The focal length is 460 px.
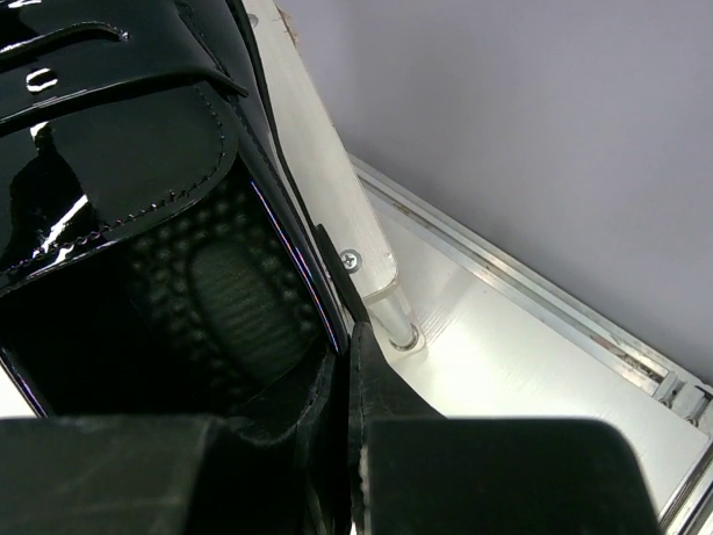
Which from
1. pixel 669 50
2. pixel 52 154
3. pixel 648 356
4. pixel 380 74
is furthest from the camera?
pixel 648 356

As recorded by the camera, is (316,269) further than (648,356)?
No

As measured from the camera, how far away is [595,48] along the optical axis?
0.851ft

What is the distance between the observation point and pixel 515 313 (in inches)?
20.86

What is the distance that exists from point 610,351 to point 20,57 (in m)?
0.560

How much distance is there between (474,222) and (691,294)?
0.804 ft

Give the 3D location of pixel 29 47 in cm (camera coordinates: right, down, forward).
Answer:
(-8.2, -5.5, 11.6)

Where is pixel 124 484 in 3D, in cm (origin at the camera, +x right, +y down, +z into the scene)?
(-1.6, 1.5, 3.1)

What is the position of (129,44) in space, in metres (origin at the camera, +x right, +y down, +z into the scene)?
(-0.058, -0.057, 0.118)

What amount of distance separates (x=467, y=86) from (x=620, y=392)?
36.1 cm

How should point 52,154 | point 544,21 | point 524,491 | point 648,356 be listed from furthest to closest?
point 648,356, point 544,21, point 52,154, point 524,491

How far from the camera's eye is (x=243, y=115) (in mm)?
125

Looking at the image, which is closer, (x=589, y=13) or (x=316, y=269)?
(x=316, y=269)

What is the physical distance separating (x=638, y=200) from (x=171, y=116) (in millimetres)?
344

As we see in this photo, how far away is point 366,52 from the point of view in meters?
0.424

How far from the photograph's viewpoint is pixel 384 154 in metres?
0.585

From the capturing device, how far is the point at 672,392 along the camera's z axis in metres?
0.487

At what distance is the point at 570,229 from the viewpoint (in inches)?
17.35

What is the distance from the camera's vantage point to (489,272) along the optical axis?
1.831 feet

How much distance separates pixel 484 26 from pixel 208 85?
9.63 inches

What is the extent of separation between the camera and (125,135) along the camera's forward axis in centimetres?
11.4

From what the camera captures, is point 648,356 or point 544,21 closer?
point 544,21

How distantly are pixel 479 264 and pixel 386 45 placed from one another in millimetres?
283
